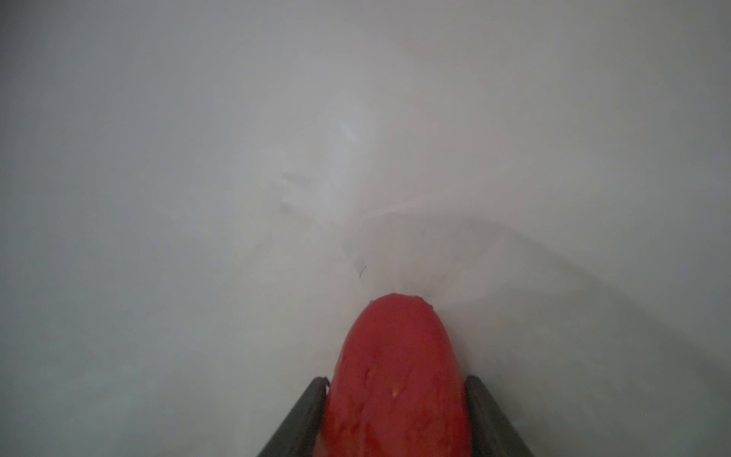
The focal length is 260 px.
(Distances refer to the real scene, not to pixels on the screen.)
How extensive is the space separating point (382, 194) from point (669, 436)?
0.108 metres

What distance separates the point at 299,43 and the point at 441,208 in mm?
139

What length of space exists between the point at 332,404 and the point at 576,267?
3.15 inches

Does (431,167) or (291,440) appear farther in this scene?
(431,167)

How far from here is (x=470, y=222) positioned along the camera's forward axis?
3.64 inches

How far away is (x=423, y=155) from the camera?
0.340 ft

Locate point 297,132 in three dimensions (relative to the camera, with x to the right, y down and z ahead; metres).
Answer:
(-0.048, -0.055, 0.157)

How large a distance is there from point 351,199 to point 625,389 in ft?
0.376

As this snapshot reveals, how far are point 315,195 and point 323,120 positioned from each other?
0.040 m

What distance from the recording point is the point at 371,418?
69 millimetres

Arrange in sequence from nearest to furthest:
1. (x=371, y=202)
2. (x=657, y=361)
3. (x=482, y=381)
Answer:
1. (x=657, y=361)
2. (x=482, y=381)
3. (x=371, y=202)

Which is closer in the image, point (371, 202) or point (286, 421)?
point (286, 421)

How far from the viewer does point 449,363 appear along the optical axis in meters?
0.078

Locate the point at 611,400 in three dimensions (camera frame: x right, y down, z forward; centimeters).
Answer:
(6.4, 4.3, 6.9)

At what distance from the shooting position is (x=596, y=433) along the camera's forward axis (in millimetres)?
72

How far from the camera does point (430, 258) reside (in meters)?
0.103

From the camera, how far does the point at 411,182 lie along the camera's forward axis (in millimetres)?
108

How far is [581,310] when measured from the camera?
7.3 centimetres

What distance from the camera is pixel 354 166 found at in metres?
0.131

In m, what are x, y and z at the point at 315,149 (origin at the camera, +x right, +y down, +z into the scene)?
(-0.035, -0.043, 0.148)

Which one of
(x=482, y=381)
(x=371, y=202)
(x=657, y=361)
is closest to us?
(x=657, y=361)

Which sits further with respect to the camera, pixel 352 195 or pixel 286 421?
pixel 352 195

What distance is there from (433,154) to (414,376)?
0.239ft
